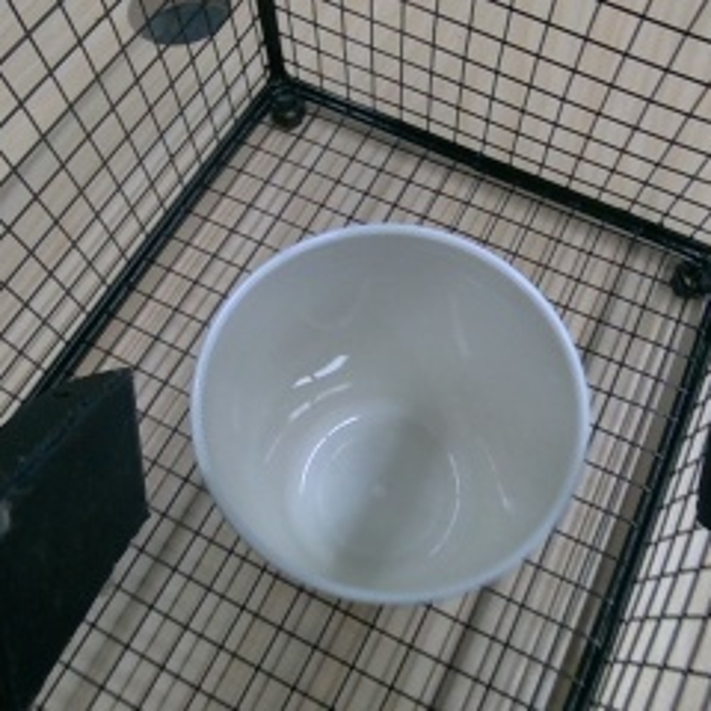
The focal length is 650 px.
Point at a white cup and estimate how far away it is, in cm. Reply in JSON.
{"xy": [392, 410], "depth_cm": 20.9}
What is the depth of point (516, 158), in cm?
27.4
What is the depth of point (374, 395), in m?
0.203
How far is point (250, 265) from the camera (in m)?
0.255
